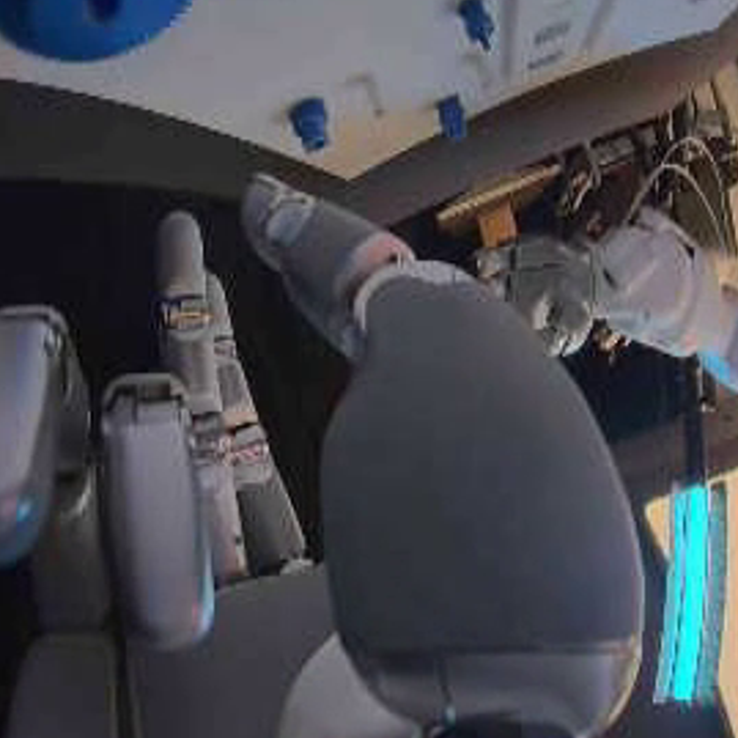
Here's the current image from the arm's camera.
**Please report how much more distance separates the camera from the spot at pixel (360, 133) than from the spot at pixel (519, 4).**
11.5 cm.

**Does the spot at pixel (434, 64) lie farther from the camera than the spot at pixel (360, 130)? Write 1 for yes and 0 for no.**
0

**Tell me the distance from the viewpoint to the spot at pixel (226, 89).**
14.6 cm.

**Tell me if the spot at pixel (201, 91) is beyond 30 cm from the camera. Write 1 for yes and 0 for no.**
0

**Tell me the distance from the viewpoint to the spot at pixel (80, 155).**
14.2 cm.

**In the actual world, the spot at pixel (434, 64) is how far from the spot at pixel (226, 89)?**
12.7 cm.

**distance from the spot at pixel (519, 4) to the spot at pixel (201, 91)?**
16.0 cm.

